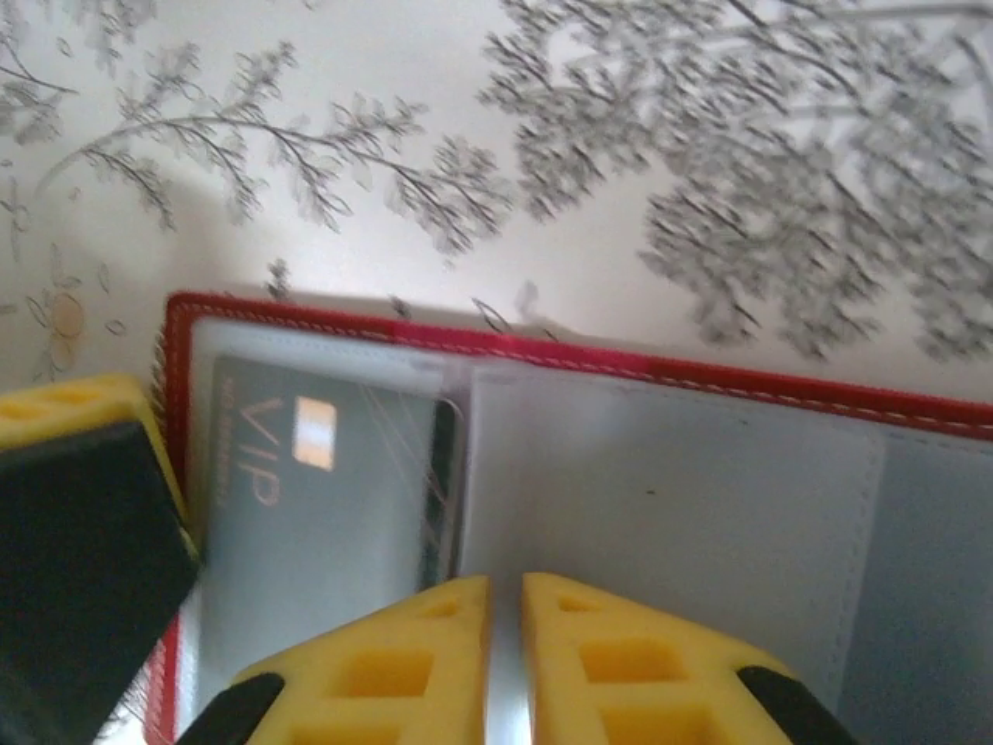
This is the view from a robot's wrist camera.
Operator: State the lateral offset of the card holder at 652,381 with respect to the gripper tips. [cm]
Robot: Right: 2.0 cm
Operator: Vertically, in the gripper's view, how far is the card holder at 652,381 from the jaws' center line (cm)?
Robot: Up: 3.4 cm
